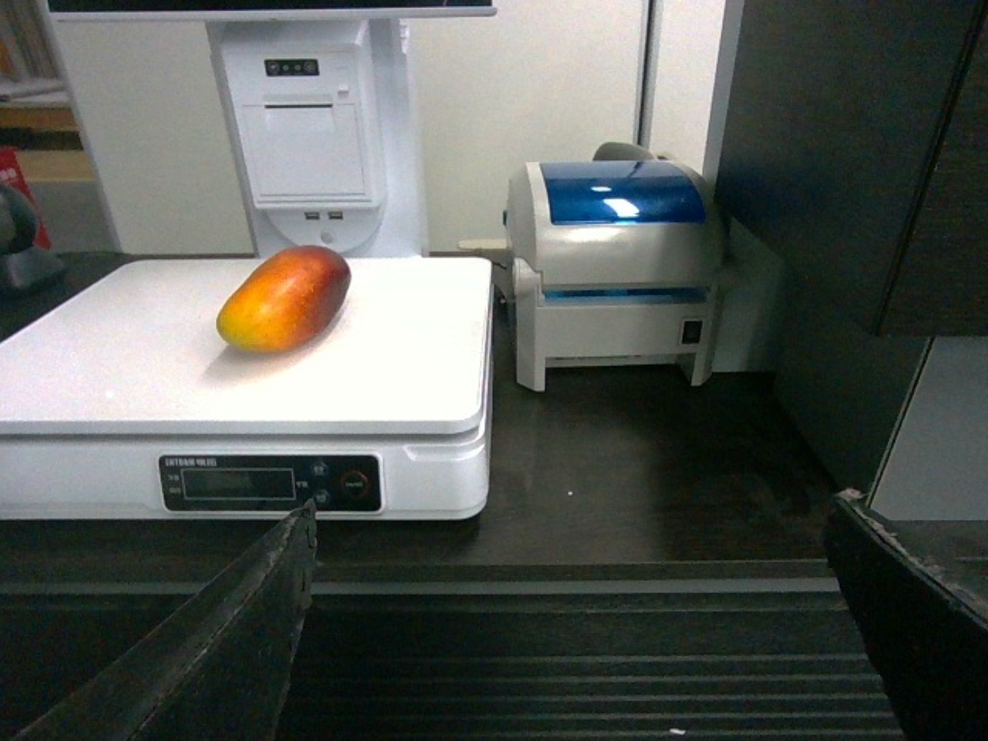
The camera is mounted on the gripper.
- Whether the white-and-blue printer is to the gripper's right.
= Yes.
